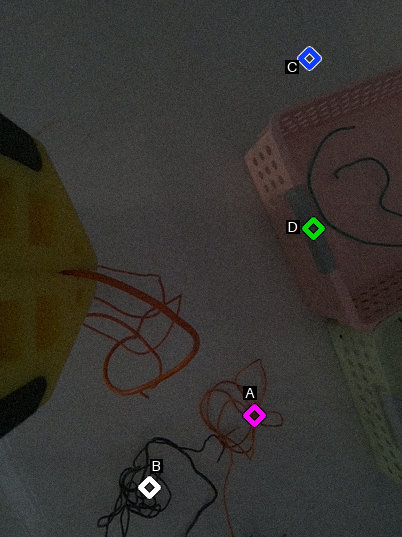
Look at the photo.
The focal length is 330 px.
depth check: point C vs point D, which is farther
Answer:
point C
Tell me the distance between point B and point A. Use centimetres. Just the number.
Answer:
12.3
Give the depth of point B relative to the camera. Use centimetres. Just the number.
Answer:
30.8
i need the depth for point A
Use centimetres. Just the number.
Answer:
34.2
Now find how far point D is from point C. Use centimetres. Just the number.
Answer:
24.3
